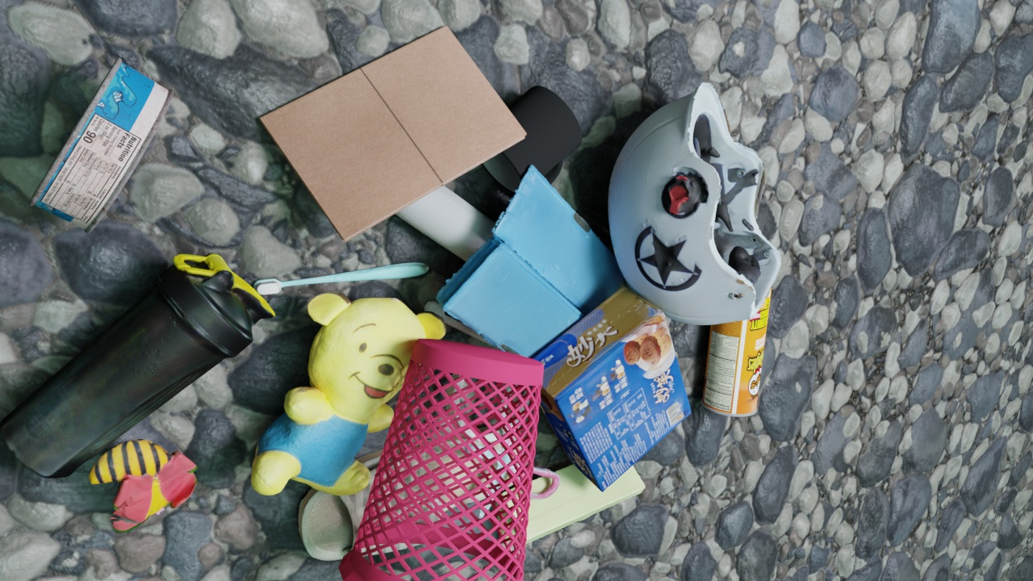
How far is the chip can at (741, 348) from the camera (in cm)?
100.6
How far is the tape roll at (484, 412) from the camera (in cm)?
84.4
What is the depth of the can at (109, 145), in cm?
57.1
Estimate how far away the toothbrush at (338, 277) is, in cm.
75.0
